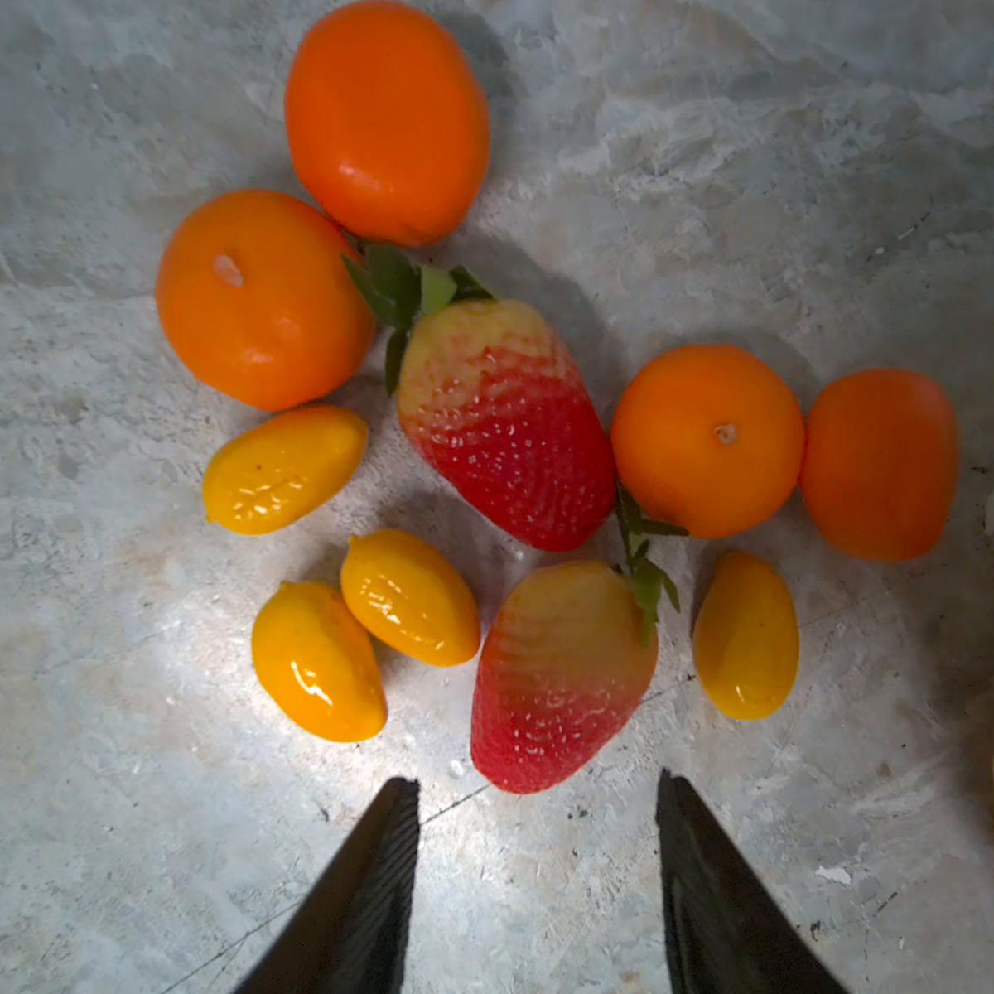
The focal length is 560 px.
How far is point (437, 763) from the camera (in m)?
0.15
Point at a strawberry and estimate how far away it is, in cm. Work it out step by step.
Position in the image: (573, 639)
Opposite edges: (488, 778), (622, 577)
Size in the image = sqrt((622 - 488)^2 + (778 - 577)^2) = 242 px
Actual size: about 5.6 cm
Depth = focal length * actual size / size in the image = 560 * 5.6 / 242 = 13.0 cm
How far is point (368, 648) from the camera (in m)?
0.13
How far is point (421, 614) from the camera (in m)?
0.13
